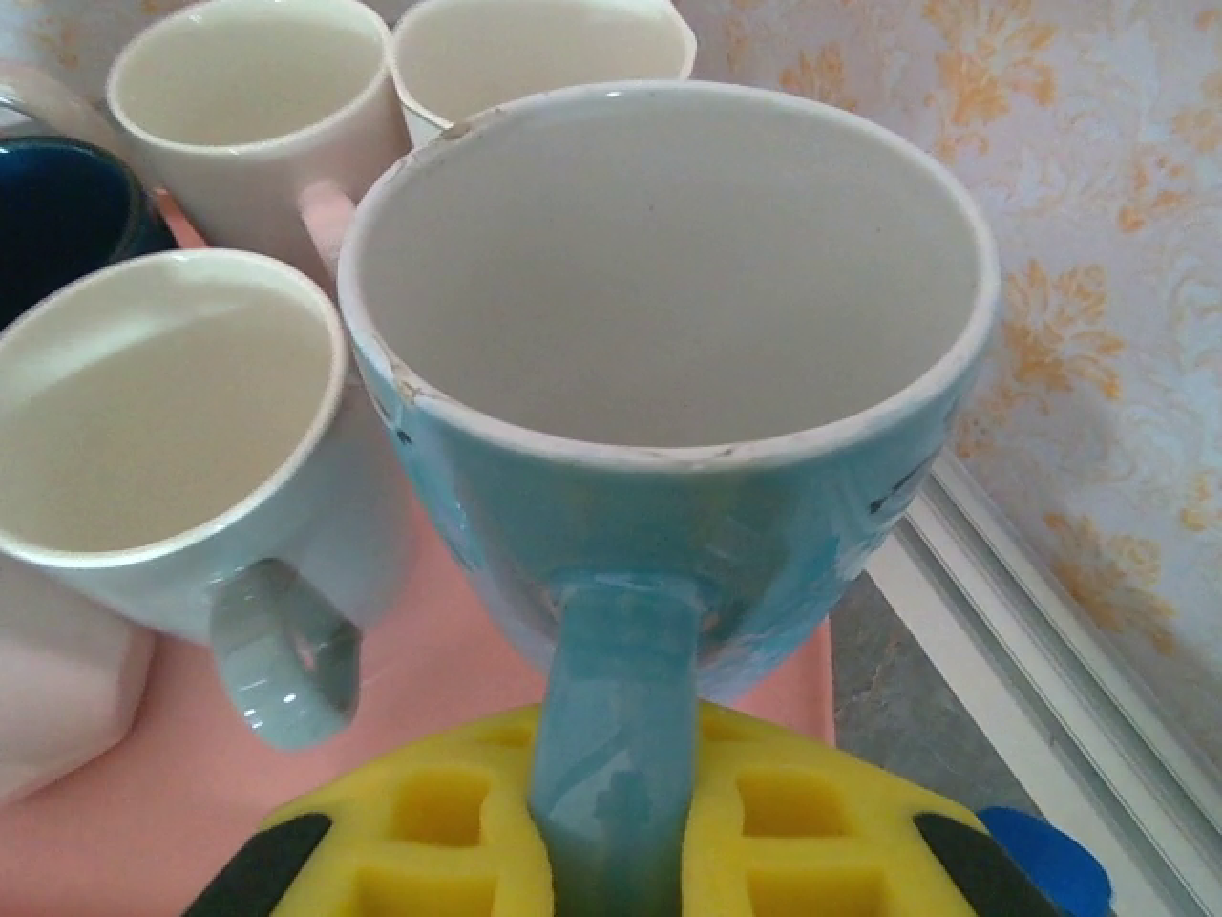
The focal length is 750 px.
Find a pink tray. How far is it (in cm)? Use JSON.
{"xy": [134, 831], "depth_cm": 20.2}
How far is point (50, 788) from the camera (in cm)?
20.9
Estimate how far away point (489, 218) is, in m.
0.116
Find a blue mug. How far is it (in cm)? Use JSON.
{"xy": [79, 214], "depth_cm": 22.7}
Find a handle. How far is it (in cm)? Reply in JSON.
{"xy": [287, 650], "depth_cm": 14.2}
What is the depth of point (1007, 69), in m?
0.230
